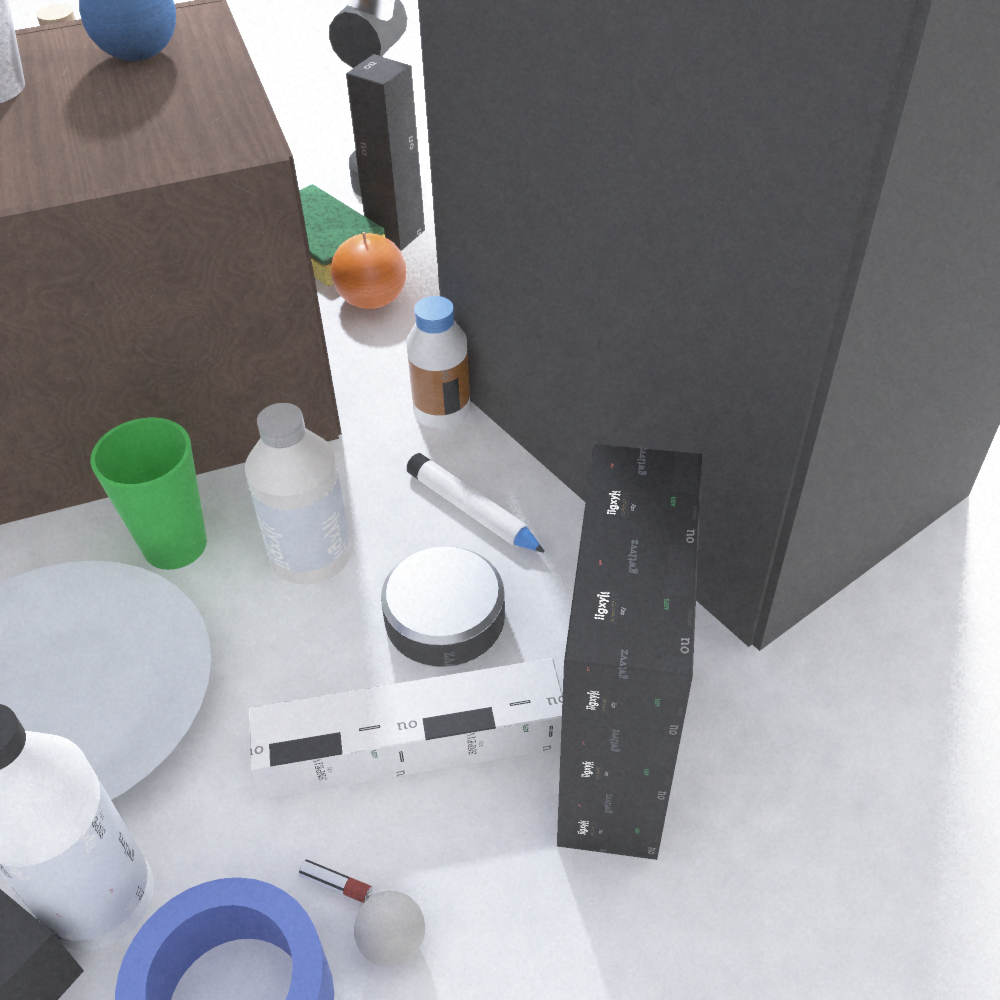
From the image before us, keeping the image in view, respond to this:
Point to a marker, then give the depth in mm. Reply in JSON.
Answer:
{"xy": [472, 502], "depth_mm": 845}

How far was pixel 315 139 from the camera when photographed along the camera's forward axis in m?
1.24

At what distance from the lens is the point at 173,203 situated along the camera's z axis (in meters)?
0.72

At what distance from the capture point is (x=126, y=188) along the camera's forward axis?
0.71 m

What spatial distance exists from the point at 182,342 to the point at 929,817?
0.59 m

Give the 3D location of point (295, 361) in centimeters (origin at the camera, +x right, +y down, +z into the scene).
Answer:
(-15.5, -10.5, 84.8)

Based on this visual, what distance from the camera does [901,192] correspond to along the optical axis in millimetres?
515

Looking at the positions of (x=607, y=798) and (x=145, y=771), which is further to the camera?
(x=145, y=771)

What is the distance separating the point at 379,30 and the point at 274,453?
485mm

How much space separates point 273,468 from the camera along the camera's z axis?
74.3 cm

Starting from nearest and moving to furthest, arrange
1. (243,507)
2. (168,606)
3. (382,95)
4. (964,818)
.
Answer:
1. (964,818)
2. (168,606)
3. (243,507)
4. (382,95)

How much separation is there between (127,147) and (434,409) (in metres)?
0.30

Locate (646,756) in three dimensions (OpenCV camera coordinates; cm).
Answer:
(7.6, 13.4, 58.3)

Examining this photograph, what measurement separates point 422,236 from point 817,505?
0.57m

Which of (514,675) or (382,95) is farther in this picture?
(382,95)

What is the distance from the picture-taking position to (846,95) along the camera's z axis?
0.49 metres

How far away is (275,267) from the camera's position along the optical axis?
784 mm

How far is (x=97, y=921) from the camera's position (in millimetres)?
620
